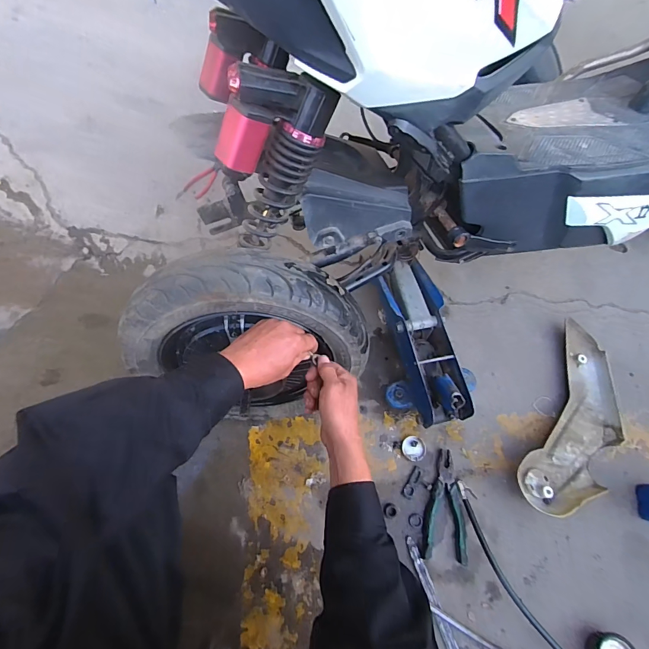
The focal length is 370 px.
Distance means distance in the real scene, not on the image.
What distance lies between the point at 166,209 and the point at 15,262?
370 mm

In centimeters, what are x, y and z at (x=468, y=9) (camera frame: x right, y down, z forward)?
(12.3, -26.9, 31.4)

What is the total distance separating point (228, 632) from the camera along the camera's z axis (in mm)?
625

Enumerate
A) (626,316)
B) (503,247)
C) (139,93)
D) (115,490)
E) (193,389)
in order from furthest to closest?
(139,93) > (626,316) > (503,247) > (193,389) > (115,490)

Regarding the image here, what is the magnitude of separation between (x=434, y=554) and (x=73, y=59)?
166.7 cm

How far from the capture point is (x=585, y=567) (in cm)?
68.8

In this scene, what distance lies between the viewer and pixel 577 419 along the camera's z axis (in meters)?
0.778

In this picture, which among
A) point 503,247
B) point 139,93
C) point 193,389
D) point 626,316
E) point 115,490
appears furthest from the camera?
point 139,93

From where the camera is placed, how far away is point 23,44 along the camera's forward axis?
117.7 centimetres

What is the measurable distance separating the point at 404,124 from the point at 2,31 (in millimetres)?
1556

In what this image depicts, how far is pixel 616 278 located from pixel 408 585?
826 millimetres

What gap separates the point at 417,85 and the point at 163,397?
409 millimetres

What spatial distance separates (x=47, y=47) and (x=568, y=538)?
1.925 meters

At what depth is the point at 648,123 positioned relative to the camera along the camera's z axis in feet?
1.936

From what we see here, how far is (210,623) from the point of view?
63.6cm

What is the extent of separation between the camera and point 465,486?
718mm

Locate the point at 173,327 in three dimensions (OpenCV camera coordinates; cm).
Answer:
(-20.9, 0.5, 51.1)

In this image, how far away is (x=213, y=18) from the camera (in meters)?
0.470

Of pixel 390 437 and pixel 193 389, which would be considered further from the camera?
pixel 390 437

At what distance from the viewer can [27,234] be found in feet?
2.995

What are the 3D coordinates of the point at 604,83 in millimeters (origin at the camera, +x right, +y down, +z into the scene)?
(518, -445, 681)

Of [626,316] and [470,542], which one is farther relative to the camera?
[626,316]

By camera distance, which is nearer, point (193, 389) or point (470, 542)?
point (193, 389)
